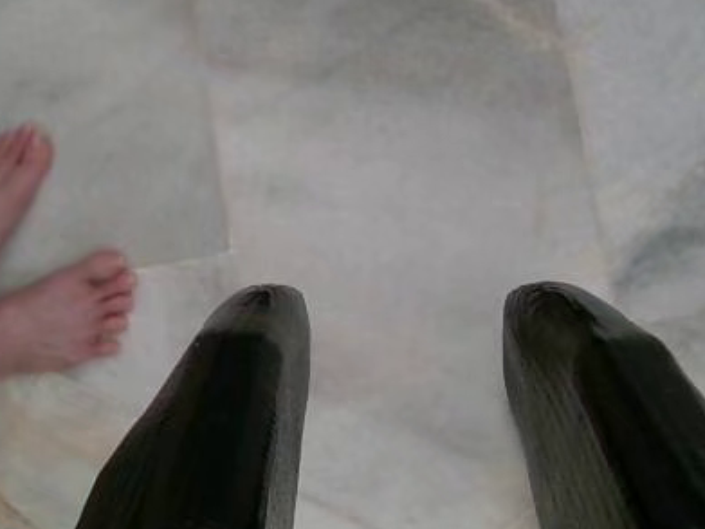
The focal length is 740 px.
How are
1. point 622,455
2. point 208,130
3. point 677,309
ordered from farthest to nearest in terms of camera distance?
point 208,130 → point 677,309 → point 622,455

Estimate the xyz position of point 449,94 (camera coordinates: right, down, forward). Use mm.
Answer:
(86, -148, 647)

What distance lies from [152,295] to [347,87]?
27.2cm

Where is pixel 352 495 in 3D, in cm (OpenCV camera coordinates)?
(0.0, 21.0, 66.7)

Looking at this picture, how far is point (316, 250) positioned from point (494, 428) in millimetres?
224

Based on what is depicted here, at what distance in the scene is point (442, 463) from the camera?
0.650 metres

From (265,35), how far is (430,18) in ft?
0.503

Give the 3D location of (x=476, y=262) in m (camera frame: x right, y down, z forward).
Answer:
(0.109, 0.000, 0.644)

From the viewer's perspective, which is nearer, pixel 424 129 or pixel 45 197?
pixel 424 129

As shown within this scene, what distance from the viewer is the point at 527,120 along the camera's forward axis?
0.633 m

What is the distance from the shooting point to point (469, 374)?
0.645m

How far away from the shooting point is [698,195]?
606mm

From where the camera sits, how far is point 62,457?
2.448ft

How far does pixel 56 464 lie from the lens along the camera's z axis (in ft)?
2.458

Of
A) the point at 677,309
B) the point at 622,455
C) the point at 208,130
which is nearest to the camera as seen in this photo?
the point at 622,455

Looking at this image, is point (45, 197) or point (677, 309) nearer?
point (677, 309)

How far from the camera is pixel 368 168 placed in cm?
66.3

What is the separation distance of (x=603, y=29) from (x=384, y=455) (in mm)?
416

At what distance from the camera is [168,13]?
706 millimetres

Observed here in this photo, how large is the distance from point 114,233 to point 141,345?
11.3 cm

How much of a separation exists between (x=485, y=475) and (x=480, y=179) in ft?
0.847

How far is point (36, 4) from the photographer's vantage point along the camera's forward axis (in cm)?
74.2

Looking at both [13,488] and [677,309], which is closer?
[677,309]
